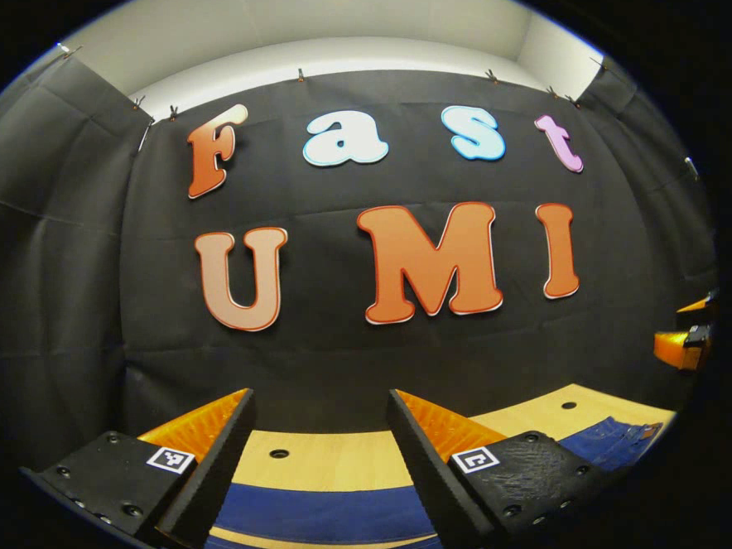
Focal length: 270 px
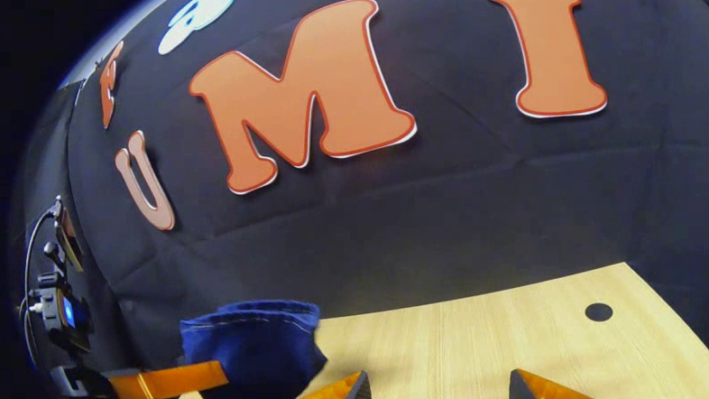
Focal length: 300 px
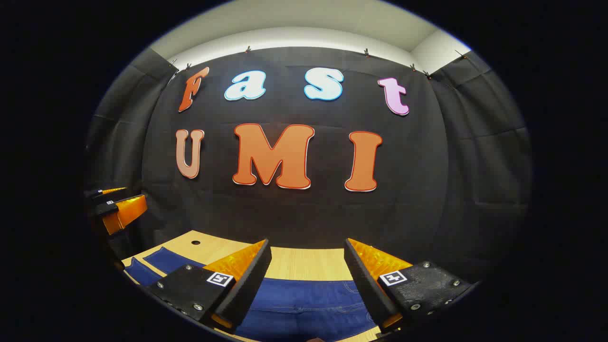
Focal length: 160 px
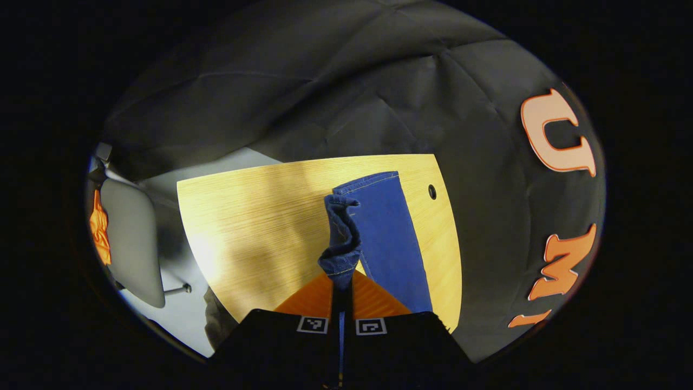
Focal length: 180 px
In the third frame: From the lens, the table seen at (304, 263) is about 22.7 inches away.
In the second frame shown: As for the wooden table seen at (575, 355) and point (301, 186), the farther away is point (301, 186).
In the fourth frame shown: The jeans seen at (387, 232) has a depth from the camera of 15.4 inches.
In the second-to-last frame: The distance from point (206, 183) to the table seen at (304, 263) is 24.4 inches.
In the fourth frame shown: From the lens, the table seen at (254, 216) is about 9.5 inches away.
